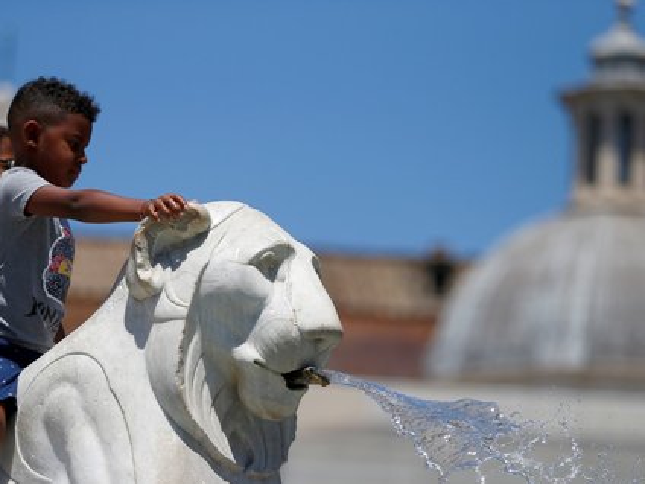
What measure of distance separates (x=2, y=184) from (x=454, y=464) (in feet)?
3.99

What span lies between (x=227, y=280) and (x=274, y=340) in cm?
17

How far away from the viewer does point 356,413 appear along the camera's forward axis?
69559mm

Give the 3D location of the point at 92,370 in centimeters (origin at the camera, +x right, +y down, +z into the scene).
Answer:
(-51, 28, 951)

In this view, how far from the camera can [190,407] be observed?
934 centimetres

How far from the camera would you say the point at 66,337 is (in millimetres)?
9976

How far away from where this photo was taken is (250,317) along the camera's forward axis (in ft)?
30.7

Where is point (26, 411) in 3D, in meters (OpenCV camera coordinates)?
(-0.66, 0.38, 9.60)

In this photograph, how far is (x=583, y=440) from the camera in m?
60.1

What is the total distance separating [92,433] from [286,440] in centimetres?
45

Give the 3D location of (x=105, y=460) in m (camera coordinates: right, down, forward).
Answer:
(-0.47, 0.48, 9.38)

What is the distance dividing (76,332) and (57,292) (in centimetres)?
34

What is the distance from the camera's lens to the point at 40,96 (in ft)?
32.6

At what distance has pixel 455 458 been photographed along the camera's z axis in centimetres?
986

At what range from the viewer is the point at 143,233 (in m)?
9.43

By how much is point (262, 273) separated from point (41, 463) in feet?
2.20

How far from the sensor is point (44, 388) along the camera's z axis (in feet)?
31.4

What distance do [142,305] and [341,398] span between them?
60.1 meters
